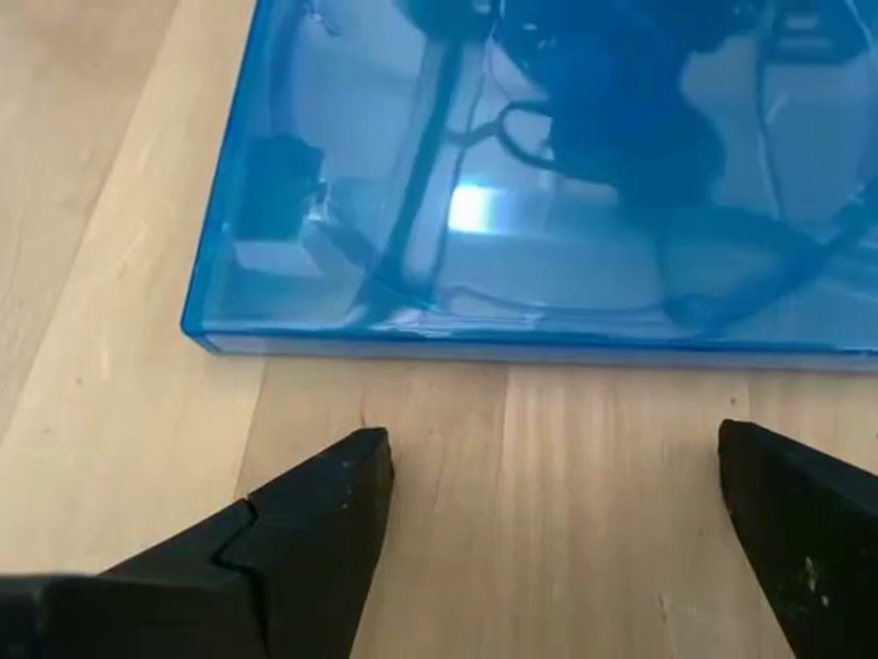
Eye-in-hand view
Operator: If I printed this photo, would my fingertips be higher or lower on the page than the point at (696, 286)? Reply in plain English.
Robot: In the photo, the fingertips appear lower than the point at (696, 286).
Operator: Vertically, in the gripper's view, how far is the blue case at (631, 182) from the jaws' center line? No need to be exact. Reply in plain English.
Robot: In the eye-in-hand camera, the up/down gap between the gripper's aim and the blue case at (631, 182) is 4cm up.
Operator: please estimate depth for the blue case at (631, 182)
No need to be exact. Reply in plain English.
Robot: Measured from the camera, the blue case at (631, 182) is 12cm away.
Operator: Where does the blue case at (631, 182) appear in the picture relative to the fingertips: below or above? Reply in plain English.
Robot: In the picture, the blue case at (631, 182) is above the fingertips.
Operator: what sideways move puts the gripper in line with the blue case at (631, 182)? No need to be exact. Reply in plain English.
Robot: Measured left/right from the fingertips, the blue case at (631, 182) sits 2cm right.
